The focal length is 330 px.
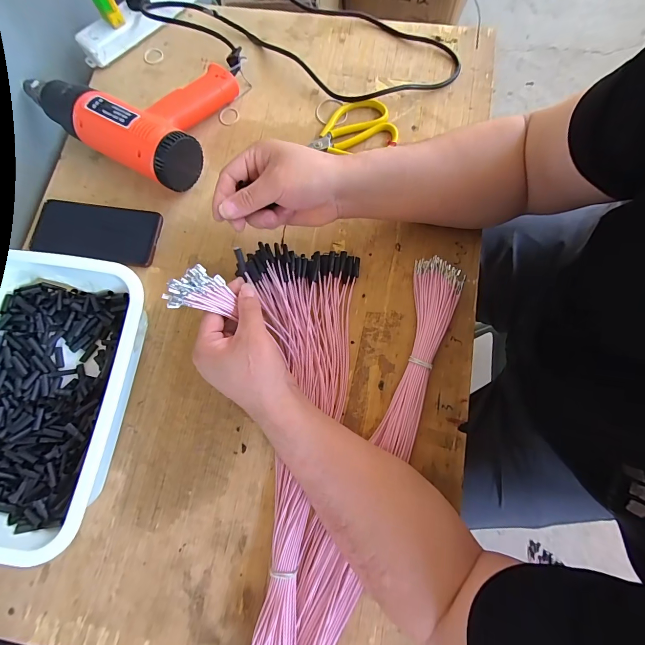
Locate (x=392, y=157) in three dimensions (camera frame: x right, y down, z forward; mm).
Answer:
(72, -170, 343)

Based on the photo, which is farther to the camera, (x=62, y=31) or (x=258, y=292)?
(x=62, y=31)

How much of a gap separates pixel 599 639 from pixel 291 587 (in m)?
0.24

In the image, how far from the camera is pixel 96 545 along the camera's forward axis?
0.36 meters

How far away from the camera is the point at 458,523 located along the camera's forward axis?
31.3 cm

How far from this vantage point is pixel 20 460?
35.8cm

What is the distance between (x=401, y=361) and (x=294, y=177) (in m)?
0.23

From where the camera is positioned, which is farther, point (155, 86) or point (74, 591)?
point (155, 86)

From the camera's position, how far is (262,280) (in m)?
0.39

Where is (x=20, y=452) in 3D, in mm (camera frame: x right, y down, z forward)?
(-328, 141, 360)

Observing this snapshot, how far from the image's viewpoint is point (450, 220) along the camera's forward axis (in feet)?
1.31

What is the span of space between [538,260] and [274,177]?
1.263ft

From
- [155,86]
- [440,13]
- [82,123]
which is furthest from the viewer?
[440,13]

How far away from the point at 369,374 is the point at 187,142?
357 mm

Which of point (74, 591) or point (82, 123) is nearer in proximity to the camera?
point (74, 591)

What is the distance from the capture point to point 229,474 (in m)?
0.37

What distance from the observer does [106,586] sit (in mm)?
351

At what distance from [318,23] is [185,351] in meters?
0.53

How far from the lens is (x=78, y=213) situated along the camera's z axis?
445 mm

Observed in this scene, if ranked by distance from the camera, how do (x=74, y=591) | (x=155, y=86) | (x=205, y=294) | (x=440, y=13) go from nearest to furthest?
(x=205, y=294) → (x=74, y=591) → (x=155, y=86) → (x=440, y=13)

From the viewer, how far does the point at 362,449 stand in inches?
12.39

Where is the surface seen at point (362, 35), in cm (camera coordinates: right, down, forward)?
(6.2, -43.8, 50.7)

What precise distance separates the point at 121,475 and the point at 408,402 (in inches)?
13.19
